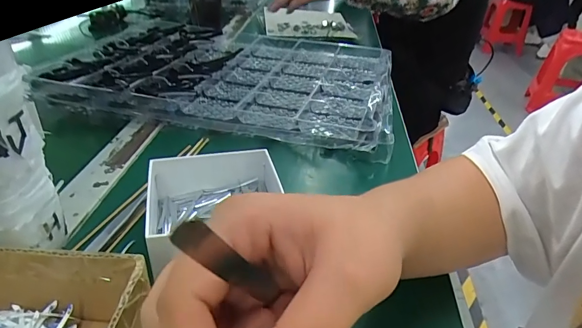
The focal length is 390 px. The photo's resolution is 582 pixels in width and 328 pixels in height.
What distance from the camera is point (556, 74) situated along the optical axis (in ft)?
7.36

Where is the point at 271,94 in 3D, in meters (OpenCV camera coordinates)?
(-0.025, -0.091, 0.515)

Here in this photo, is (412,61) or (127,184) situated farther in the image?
(412,61)

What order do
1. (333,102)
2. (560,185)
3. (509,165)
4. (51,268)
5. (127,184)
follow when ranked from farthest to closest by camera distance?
(333,102), (127,184), (509,165), (560,185), (51,268)

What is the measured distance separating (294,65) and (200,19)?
406 millimetres

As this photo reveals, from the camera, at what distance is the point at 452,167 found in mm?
307

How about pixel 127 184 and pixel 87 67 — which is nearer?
pixel 127 184

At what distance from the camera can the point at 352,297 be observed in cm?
13.7

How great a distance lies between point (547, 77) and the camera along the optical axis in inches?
88.27

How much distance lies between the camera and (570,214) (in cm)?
24.7

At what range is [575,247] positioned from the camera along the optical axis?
245 millimetres

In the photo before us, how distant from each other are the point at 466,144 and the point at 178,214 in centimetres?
213.5

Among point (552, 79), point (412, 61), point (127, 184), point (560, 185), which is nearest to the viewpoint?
point (560, 185)

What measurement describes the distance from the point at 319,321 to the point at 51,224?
24.1cm

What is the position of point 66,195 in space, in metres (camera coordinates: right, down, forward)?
(-0.204, 0.029, 0.358)

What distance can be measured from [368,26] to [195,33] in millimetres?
395

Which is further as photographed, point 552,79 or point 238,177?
point 552,79

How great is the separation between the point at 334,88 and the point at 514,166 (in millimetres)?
275

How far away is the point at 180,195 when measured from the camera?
1.183 feet

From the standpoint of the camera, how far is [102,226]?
1.053ft

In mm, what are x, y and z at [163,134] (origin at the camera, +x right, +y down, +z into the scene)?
(-150, -34, 461)

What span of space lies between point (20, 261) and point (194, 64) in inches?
16.08

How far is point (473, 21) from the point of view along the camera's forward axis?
993mm
